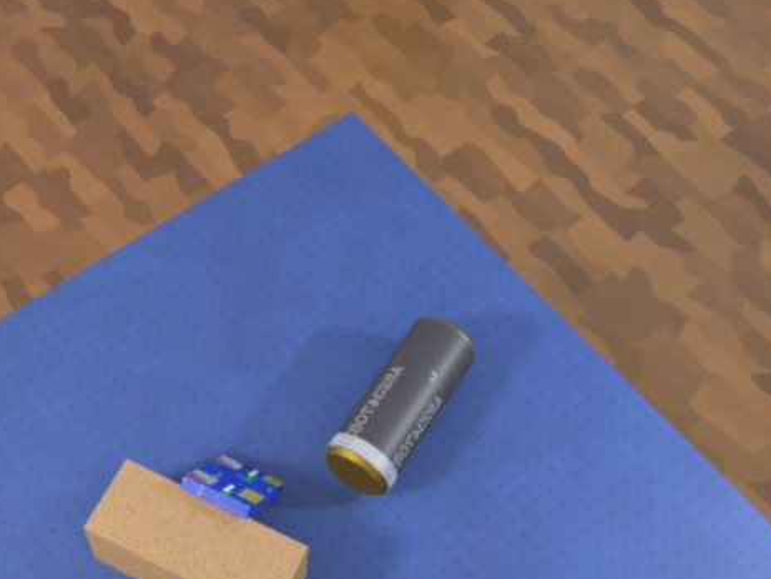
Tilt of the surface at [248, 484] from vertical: 38°
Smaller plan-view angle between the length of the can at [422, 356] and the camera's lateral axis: 59°
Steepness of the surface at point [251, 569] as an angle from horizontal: 0°
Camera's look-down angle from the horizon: 57°
